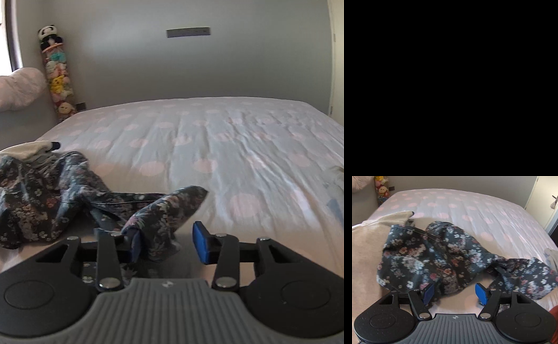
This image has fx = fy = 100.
### For my depth test, please say which of the floral garment located at x=429, y=256 and the spot at pixel x=448, y=235 is the farther object.
spot at pixel x=448, y=235

### Estimate the distance from the camera to the spot at pixel x=402, y=222. Report lengths in centimeters. Round it. Leave out the unit.
33

### Please tell me whether the spot at pixel x=422, y=198 or the spot at pixel x=493, y=293 is farther from the camera.
spot at pixel x=422, y=198

### I need the actual distance from the spot at pixel x=448, y=235 to the floral garment located at x=429, y=256, not the on-screen one. Report lengths in centimeters. Round it. Leave out the unit.
12

### Give the depth of the spot at pixel x=464, y=205 relative to the camera. Report lengths in centimeters. Round it. Leave out the unit.
68

